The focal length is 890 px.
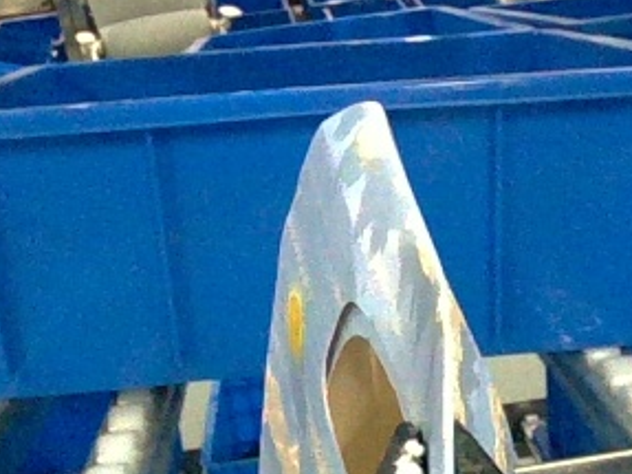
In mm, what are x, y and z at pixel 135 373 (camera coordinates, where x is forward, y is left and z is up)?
(560, 113, -86)

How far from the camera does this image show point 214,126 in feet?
1.651

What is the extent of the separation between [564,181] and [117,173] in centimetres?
26.1

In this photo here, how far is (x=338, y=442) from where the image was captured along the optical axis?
14.3 cm

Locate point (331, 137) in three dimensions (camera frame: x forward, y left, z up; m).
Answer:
(0.152, -0.003, 0.017)

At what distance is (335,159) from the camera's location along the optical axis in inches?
5.84

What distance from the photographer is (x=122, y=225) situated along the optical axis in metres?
0.530

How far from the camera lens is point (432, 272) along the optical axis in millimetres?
107

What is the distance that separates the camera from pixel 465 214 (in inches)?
20.70

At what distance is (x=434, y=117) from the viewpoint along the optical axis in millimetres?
501

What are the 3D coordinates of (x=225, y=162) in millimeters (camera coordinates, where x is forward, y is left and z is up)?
(513, 52, 43)

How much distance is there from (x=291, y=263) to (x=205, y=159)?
0.325 meters

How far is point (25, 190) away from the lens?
0.521m

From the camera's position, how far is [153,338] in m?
0.555

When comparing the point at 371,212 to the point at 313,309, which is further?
the point at 313,309

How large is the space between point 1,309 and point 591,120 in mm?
371

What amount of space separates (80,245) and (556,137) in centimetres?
28.8

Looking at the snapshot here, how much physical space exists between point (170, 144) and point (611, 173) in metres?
0.258

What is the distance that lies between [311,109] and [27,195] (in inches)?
6.93
